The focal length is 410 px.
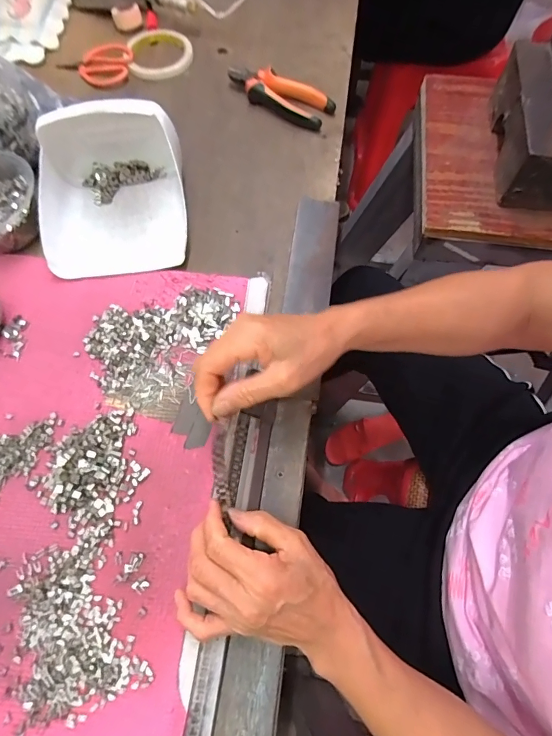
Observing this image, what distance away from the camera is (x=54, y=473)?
367 mm

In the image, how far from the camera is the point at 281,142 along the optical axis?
53.4 centimetres

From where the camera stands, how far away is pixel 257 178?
0.52 meters

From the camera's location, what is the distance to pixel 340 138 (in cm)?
53.3

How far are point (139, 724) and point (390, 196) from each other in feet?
2.95

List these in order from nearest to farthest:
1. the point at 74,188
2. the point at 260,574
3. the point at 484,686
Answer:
1. the point at 260,574
2. the point at 484,686
3. the point at 74,188

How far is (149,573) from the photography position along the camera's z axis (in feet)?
1.12

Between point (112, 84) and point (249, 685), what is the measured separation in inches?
28.61

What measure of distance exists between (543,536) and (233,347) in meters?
0.26

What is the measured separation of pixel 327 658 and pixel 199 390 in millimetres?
222

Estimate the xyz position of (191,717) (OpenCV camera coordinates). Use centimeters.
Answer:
(-6.1, 25.4, 30.0)

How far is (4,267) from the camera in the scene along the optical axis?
454 mm

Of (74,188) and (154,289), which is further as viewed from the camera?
(74,188)

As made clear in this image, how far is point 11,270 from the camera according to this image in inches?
17.83

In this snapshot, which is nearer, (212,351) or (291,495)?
(212,351)

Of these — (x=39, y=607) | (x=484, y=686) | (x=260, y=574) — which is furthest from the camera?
(x=484, y=686)

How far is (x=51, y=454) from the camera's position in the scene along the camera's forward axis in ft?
1.23

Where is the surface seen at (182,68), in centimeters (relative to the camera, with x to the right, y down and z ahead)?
(-13.0, -41.8, 57.8)

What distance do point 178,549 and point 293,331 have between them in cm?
20.9

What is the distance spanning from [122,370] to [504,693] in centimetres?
46.3

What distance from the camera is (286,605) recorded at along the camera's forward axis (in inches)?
11.52

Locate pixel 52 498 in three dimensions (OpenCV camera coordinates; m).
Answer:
(-0.193, 0.112, 0.360)

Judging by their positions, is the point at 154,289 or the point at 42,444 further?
the point at 154,289
